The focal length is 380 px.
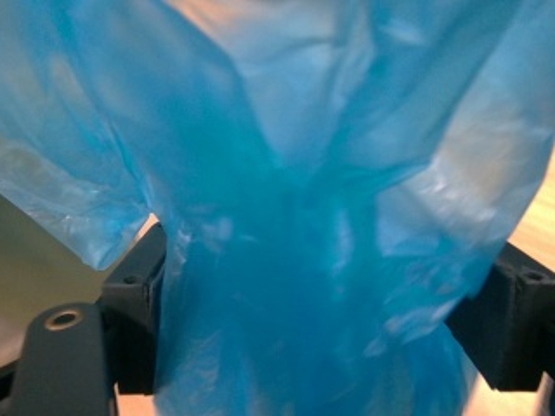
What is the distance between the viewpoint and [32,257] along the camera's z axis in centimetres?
31.2

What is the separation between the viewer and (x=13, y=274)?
304 millimetres

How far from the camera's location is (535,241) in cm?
31.6

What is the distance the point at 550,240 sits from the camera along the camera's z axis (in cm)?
31.7

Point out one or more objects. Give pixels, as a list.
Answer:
- blue plastic bag [318,217]
